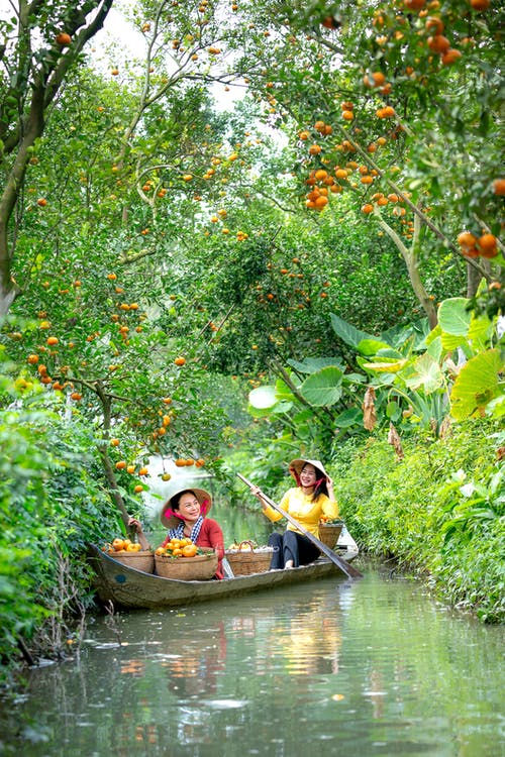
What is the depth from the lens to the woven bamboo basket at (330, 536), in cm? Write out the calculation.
Edge pixels: (334, 521), (334, 549)
True size across the line of sight: about 32.0 cm
Apparent size = 549 - 521 = 28 px
Focal length: about 1050 px
Depth = focal length * true size / apparent size = 1050 * 32.0 / 28 = 1200.0 cm
